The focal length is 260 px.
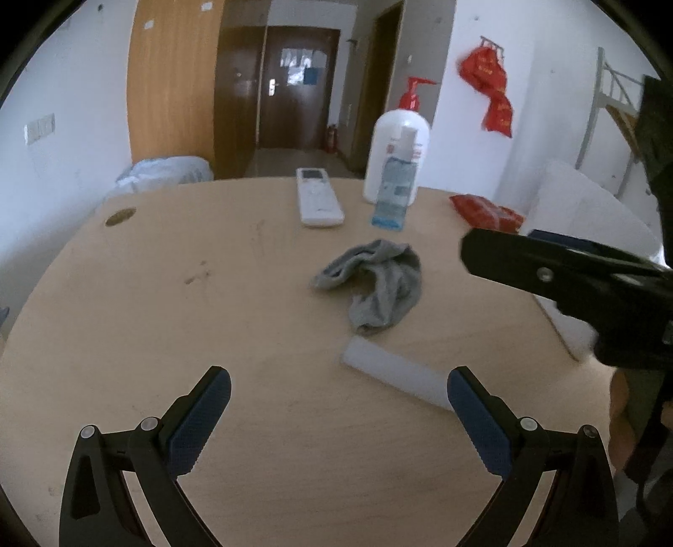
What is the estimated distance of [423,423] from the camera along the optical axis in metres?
0.139

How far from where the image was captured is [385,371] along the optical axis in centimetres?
16.0

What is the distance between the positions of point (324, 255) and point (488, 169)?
1.809 meters

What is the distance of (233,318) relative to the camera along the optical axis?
0.597 feet

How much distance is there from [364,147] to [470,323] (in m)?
2.683

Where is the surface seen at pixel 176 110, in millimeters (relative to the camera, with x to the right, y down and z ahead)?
(-898, -1009, 951)

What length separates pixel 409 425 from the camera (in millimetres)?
138

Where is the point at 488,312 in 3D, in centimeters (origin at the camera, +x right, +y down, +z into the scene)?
(14.5, 1.9, 21.9)

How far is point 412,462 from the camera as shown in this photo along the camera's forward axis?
0.121 meters

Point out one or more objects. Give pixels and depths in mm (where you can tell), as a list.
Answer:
- big white block (589, 236)
- crumpled grey sock (398, 284): 195 mm
- white pump bottle (381, 144): 293 mm
- white foam strip (396, 375): 159 mm
- small blue spray bottle (393, 189): 277 mm
- round wooden table (168, 316): 173 mm

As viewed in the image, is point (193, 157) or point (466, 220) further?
point (193, 157)

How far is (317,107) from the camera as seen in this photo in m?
3.004

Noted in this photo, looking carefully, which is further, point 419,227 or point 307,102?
point 307,102

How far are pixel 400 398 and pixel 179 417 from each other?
0.418 feet

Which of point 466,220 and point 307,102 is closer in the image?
point 466,220

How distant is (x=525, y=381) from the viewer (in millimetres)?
164

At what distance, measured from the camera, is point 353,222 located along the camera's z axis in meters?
0.308

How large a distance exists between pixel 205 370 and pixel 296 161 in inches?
126.11
